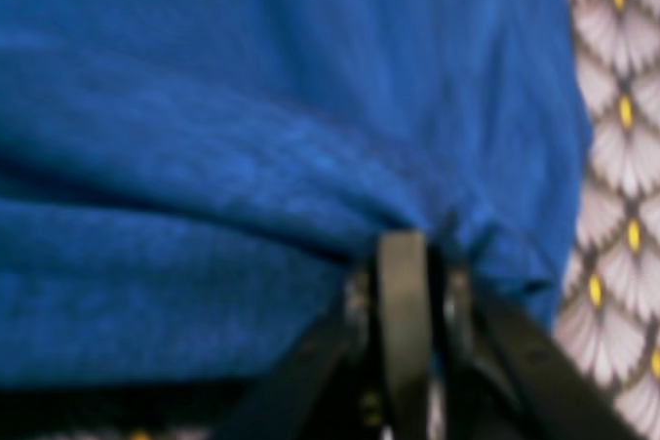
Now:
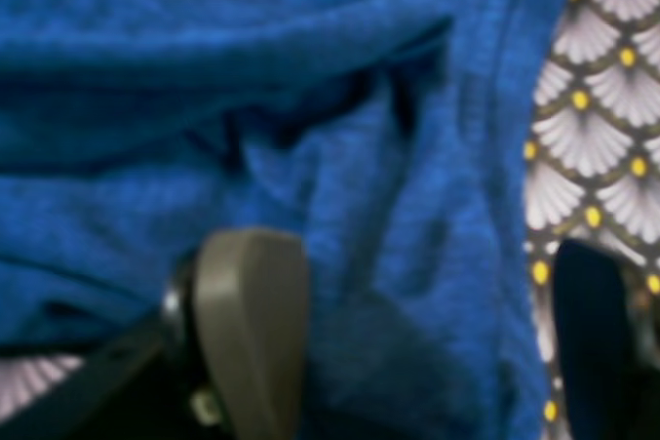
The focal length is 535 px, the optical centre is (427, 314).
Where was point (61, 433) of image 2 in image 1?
on the gripper
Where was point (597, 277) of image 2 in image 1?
on the gripper
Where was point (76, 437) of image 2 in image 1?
on the gripper
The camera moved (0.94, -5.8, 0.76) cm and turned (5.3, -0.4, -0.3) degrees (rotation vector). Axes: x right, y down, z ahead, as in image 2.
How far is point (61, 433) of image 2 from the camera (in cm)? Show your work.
Same point in image 1: it moves with the camera, so can't triangulate
Depth ≈ 6.1 cm
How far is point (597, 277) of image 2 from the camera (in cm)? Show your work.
Same point in image 1: it moves with the camera, so can't triangulate
Depth ≈ 9.1 cm
